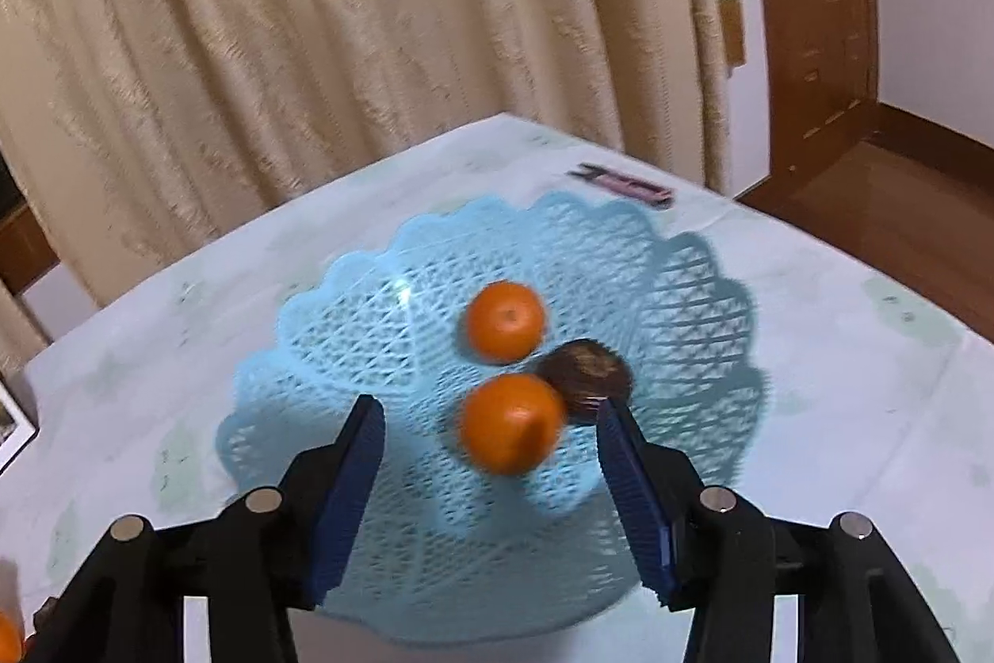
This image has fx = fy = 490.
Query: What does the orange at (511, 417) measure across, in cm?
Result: 3.8 centimeters
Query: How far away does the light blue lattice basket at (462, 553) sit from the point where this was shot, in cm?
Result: 16.1 centimeters
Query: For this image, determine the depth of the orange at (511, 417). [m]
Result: 0.167 meters
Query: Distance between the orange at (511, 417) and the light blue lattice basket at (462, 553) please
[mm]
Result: 56 millimeters
